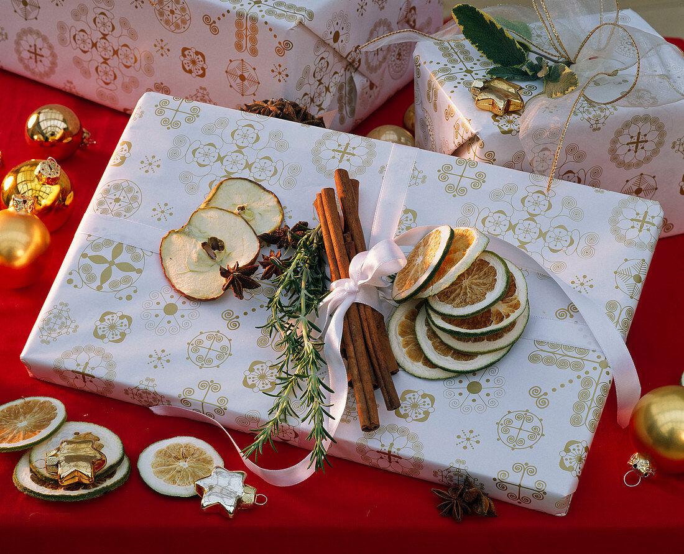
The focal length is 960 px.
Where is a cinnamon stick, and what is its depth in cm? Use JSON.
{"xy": [347, 337], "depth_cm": 61.2}
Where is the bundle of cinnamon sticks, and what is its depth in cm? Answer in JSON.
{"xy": [359, 316], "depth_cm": 61.8}
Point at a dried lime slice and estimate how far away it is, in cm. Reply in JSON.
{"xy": [67, 490], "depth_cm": 58.7}
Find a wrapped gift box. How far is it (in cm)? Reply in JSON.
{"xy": [232, 356], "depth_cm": 62.7}
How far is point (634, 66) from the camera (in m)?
0.692
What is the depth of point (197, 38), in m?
0.738
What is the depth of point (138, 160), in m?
0.692
